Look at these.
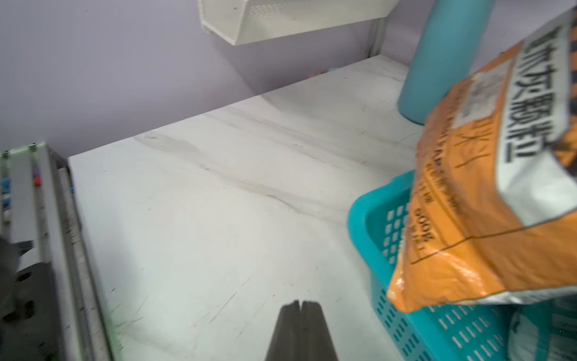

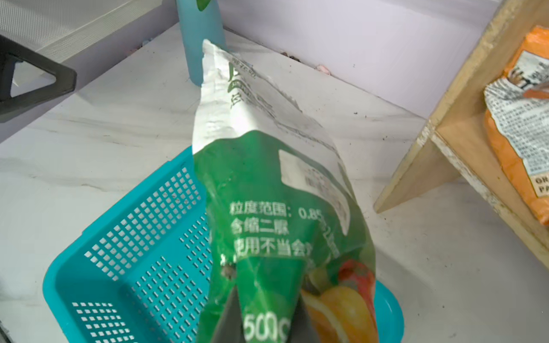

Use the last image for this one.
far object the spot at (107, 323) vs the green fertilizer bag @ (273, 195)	The spot at (107, 323)
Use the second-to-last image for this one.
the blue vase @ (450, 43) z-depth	0.380 m
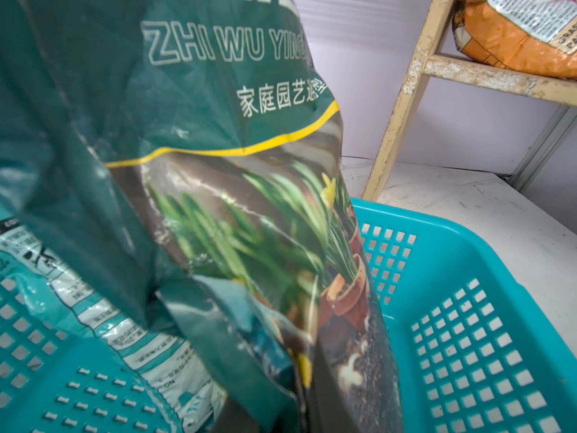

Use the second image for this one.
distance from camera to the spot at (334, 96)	0.655 m
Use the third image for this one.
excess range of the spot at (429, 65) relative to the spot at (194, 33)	0.167 m
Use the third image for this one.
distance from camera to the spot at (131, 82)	0.057 m
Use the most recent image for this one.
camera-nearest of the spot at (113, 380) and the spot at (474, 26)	The spot at (113, 380)
